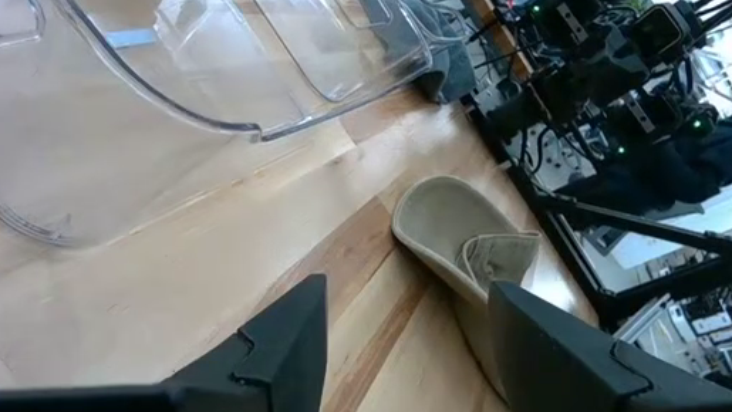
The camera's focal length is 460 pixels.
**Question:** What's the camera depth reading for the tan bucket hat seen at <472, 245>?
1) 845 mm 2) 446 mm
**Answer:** 2) 446 mm

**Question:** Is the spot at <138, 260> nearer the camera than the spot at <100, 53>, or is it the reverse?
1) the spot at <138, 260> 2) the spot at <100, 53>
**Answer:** 1) the spot at <138, 260>

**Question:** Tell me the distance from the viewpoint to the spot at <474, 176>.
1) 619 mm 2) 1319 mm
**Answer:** 1) 619 mm

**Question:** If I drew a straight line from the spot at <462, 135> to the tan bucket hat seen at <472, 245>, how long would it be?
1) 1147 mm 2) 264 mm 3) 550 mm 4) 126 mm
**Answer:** 2) 264 mm

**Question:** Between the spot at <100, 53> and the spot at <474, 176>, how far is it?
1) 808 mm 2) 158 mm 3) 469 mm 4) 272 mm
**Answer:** 3) 469 mm

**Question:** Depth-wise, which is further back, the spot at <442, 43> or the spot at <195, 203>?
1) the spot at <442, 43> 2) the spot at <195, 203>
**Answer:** 1) the spot at <442, 43>

